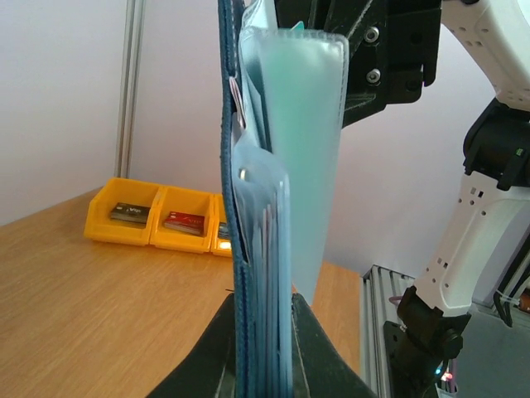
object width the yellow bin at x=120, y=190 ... 124 millimetres
